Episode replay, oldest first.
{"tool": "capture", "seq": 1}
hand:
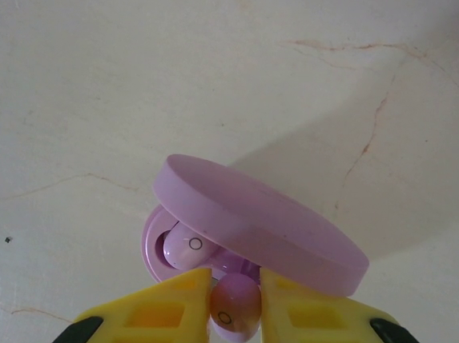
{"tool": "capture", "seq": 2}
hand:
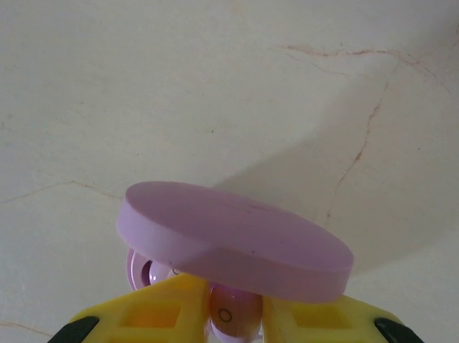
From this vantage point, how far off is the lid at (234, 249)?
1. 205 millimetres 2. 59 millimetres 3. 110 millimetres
2
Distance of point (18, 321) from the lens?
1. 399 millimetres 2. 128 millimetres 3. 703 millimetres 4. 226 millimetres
2
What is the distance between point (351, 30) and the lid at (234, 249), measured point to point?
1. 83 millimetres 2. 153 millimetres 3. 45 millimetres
1
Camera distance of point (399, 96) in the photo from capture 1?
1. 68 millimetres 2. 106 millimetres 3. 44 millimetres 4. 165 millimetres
2
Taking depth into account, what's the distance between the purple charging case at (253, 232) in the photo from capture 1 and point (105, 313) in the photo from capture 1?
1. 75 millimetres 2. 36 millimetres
2
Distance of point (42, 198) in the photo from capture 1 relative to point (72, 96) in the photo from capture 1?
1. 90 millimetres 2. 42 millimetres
2
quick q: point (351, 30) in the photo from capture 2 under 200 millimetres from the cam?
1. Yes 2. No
1
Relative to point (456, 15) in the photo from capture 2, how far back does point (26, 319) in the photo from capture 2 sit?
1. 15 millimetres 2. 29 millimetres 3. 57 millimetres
2
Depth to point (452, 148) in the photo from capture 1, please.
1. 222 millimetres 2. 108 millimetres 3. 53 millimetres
2
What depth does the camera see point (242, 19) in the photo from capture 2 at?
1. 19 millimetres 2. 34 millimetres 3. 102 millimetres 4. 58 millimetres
3
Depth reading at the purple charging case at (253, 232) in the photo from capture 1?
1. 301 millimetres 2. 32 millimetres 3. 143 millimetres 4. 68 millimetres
4
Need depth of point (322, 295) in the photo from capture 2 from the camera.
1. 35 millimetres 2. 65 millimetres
2
